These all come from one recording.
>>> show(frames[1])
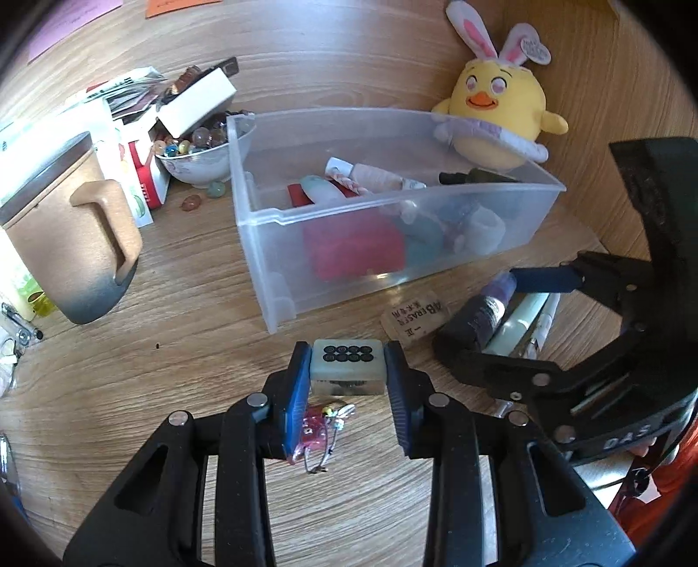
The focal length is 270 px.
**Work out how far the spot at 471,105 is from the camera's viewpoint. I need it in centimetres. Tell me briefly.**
Around 27.1 centimetres.

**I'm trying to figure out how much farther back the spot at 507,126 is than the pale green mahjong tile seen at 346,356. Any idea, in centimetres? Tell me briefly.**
Around 13.6 centimetres, I think.

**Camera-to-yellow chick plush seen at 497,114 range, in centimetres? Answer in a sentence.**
It's 25.0 centimetres away.

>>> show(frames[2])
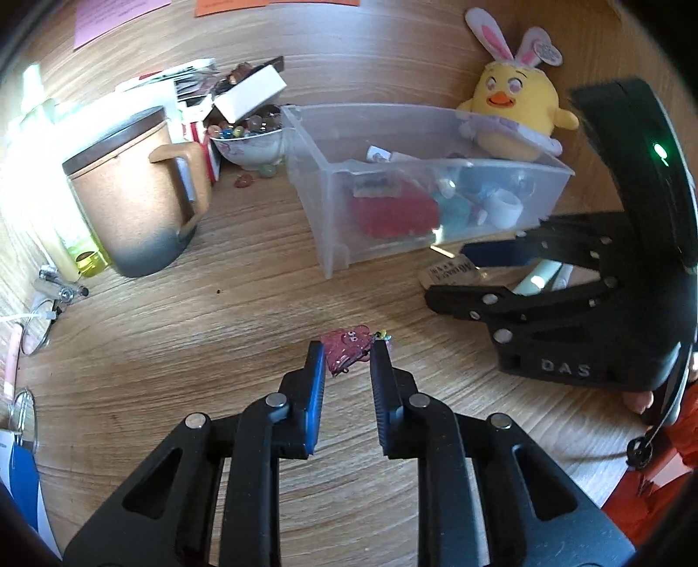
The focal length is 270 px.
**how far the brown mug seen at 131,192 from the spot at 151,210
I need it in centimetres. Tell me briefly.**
About 2.1 centimetres.

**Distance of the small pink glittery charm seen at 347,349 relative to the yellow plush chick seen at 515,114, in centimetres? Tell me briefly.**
About 37.7 centimetres apart.

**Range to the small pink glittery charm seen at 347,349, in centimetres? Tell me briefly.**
About 12.0 centimetres from the camera.

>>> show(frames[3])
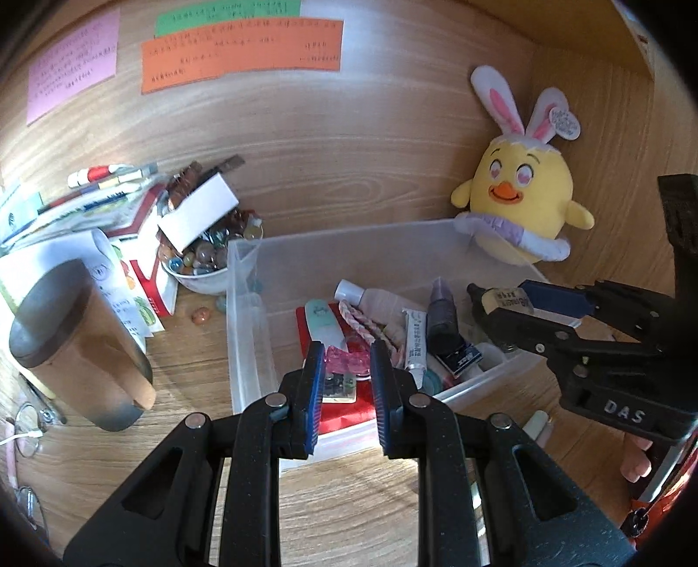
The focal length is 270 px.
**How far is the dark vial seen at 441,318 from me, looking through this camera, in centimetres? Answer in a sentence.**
Its depth is about 19.9 centimetres.

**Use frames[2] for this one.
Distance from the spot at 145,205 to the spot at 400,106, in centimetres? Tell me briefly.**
Best guess: 25.6 centimetres.

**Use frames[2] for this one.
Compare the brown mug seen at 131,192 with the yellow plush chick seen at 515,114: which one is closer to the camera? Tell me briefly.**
Going with the brown mug.

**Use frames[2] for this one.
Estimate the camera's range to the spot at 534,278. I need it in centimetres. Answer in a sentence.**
The spot at 534,278 sits about 16.2 centimetres away.

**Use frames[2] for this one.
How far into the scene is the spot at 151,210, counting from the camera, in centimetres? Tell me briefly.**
13.6 centimetres or so.

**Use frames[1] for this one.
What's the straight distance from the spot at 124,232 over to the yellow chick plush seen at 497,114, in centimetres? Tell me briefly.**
Looks like 38.6 centimetres.

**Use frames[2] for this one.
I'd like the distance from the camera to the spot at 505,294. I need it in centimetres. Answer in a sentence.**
That's 11.3 centimetres.

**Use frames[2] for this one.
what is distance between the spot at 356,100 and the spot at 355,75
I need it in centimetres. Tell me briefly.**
About 4.0 centimetres, straight-line.

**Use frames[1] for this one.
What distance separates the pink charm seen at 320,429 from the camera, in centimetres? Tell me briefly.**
Somewhere near 10.7 centimetres.

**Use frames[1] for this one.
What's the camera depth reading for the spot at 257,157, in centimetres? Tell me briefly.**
Looks like 21.1 centimetres.

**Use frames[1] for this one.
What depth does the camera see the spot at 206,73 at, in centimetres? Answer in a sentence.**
That's 16.1 centimetres.

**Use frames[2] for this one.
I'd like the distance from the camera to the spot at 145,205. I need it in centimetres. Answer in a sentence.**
That's 13.1 centimetres.

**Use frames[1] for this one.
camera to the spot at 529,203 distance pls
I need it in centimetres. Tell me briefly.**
16.2 centimetres or so.

